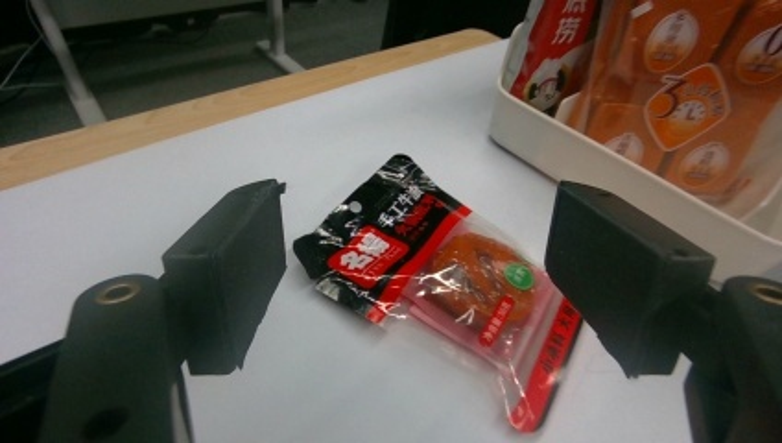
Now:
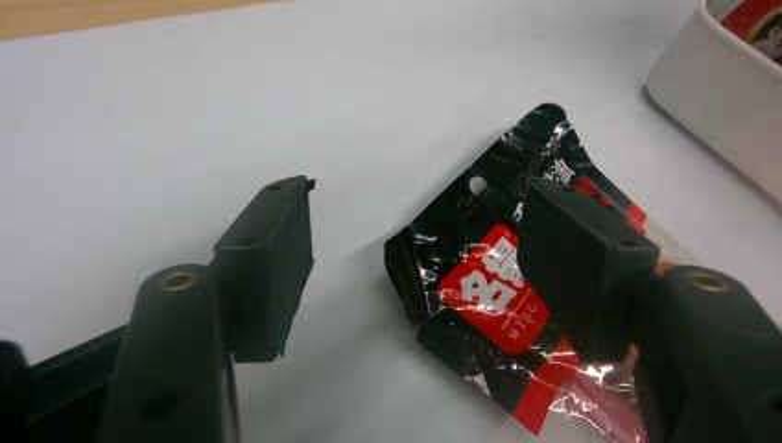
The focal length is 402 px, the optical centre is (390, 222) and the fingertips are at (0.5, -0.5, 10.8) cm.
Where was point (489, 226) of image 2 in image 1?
[361, 227]
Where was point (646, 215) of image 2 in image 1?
[472, 211]
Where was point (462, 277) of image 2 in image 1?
[342, 255]
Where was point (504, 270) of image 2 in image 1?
[369, 249]
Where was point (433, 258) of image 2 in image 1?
[325, 247]
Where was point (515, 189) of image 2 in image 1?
[379, 206]
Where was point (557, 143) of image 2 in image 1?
[409, 176]
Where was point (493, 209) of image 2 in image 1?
[364, 218]
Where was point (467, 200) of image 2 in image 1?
[347, 214]
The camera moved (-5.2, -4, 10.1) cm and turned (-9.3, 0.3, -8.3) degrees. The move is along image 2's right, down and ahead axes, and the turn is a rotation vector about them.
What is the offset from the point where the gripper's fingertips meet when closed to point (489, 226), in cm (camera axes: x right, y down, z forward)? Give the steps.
In image 1: (361, 227)
Lens distortion: small
Without the rotation = (361, 227) rotated by (9.3, -0.3, 8.3) degrees = (363, 157)
Disparity in x = 363 - 489 = -126 px
Pixels from centre = 363 - 390 = -27 px
Depth = (focal length · move right - pixels from centre · move ahead) / disparity = (402 · (-5.2) - (-27) · 10.1) / (-126) = (-2090.4 - (-272.7)) / (-126) = -1817.7 / (-126) = 14.4 cm
Right of the camera = (x - centre x) · depth / focal length = (489 - 390) · 14.4 / 402 = 3.5 cm
Down from the camera = (y - centre y) · depth / focal length = (226 - 222) · 14.4 / 402 = 0.1 cm
From the fingertips = (right, down, depth) - fingertips = (3.5, 0.1, 14.4) - (0.5, -0.5, 10.8) = (3.0, 0.6, 3.6) cm
Between the fingers? no
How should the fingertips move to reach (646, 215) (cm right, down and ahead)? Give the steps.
In image 1: (472, 211)
Lens distortion: small
Without the rotation = (472, 211) rotated by (9.3, -0.3, 8.3) degrees = (477, 157)
Disparity in x = 477 - 646 = -169 px
Pixels from centre = 477 - 390 = 87 px
Depth = (focal length · move right - pixels from centre · move ahead) / disparity = (402 · (-5.2) - 87 · 10.1) / (-169) = (-2090.4 - 878.7) / (-169) = -2969.1 / (-169) = 17.6 cm
Right of the camera = (x - centre x) · depth / focal length = (646 - 390) · 17.6 / 402 = 11.2 cm
Down from the camera = (y - centre y) · depth / focal length = (215 - 222) · 17.6 / 402 = -0.3 cm
From the fingertips = (right, down, depth) - fingertips = (11.2, -0.3, 17.6) - (0.5, -0.5, 10.8) = (10.7, 0.2, 6.8) cm
Between the fingers? no
